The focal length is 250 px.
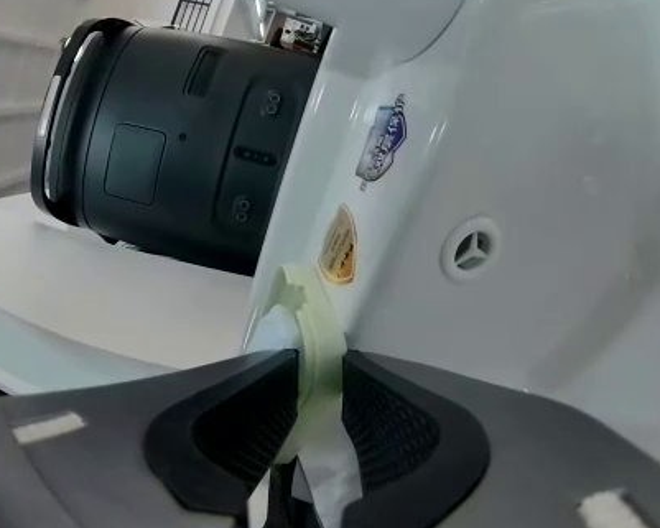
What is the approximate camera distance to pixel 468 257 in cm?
8.9

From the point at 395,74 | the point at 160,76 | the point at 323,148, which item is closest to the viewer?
the point at 395,74

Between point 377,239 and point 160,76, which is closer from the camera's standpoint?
point 377,239

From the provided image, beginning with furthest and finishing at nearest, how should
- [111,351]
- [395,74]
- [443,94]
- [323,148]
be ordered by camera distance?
[111,351] > [323,148] > [395,74] > [443,94]

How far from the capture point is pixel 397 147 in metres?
0.09

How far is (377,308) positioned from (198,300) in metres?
0.38

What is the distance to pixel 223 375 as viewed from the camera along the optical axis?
0.08 metres

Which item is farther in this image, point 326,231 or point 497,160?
point 326,231

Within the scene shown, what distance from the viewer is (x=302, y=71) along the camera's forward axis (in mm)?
430

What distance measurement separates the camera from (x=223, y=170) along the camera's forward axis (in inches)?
17.54

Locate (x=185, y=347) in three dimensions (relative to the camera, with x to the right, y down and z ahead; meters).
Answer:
(-0.194, 0.118, 0.306)

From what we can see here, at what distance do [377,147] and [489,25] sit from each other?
0.07 m

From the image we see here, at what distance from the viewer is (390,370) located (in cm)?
8.9

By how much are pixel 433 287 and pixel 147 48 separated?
0.66 metres

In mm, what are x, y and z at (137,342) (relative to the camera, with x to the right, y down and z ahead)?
(-251, 111, 276)

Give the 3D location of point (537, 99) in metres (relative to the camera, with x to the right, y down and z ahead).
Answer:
(0.075, -0.056, 0.062)

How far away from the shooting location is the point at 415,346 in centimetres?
10.8

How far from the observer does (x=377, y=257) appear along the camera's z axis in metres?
0.10

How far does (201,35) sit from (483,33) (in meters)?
0.62

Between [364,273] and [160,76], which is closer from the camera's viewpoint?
[364,273]

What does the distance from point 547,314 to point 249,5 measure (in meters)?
5.32

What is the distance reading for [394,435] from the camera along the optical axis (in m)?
0.07

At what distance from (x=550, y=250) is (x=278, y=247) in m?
0.15
